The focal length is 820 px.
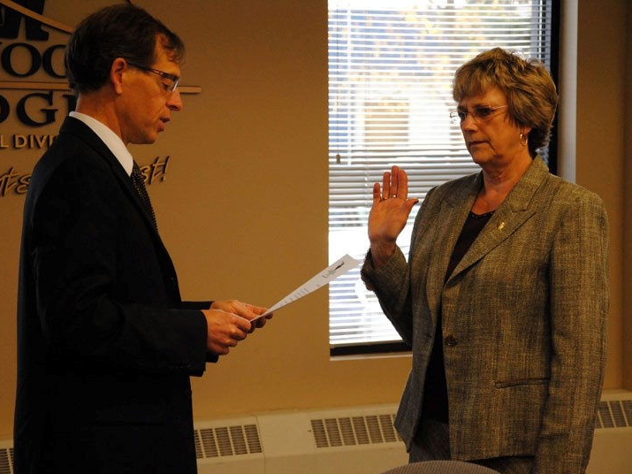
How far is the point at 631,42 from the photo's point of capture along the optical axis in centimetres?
402

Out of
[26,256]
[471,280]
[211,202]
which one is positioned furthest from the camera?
[211,202]

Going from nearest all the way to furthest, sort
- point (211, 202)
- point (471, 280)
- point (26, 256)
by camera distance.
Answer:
point (26, 256)
point (471, 280)
point (211, 202)

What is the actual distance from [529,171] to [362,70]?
195 centimetres

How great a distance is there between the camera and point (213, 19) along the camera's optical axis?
142 inches

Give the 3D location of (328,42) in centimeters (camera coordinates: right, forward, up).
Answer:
(6, 384, 91)

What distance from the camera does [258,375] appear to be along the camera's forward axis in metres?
3.76

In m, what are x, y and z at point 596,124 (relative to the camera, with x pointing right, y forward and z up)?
(1.38, 4.05, 0.55)

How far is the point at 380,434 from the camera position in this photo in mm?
3784

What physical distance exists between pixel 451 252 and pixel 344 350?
6.35 ft

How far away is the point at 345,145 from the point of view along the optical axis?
3961 millimetres

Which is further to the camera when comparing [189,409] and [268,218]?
[268,218]

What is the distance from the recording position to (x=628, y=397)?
409 cm

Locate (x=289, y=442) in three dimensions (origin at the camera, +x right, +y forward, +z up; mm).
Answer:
(-118, 3659, -917)

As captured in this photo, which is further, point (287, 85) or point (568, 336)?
point (287, 85)

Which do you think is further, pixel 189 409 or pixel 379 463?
pixel 379 463

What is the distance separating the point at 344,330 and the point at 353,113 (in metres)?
1.05

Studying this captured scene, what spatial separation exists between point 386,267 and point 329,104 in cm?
182

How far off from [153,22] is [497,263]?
3.24 feet

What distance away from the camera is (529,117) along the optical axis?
2119mm

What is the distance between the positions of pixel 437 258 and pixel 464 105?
407 millimetres

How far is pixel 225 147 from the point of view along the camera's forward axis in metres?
3.64

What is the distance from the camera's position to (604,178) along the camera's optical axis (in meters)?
4.08
